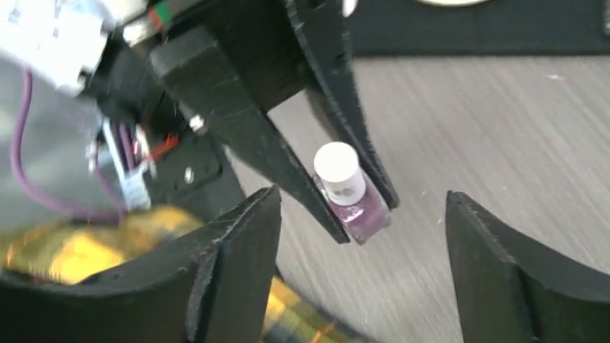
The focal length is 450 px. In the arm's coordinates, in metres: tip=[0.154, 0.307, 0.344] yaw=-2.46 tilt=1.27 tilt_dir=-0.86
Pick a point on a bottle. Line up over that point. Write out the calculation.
Bottle: pixel (340, 170)
Going straight down, the gripper lands at: (375, 230)
Offset right in the image ≈ -0.007 m
Offset up in the image ≈ 0.012 m
Image right, in the arm's axes = (cos(yaw), sin(yaw)) = (cos(-2.46), sin(-2.46)) = (-0.777, -0.630)
Image up, in the arm's axes = (-sin(yaw), cos(yaw)) = (0.630, -0.777)
Move = offset right × image right + offset up × image up = -0.007 × (-0.777, -0.630) + 0.012 × (0.630, -0.777) = (0.013, -0.005) m
New position = tip + move = (0.154, 0.307) + (0.013, -0.005) = (0.167, 0.302) m
Distance to move = √(0.013² + (-0.005)²) = 0.014 m
Lined up before moving (within 0.02 m)? 0.014 < 0.02, so yes
